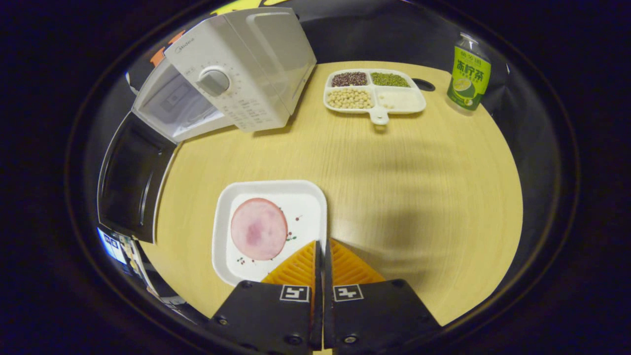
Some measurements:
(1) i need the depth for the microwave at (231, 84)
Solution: 12.0cm
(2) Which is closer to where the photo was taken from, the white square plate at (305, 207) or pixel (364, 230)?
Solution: pixel (364, 230)
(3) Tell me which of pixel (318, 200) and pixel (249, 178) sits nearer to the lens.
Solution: pixel (318, 200)
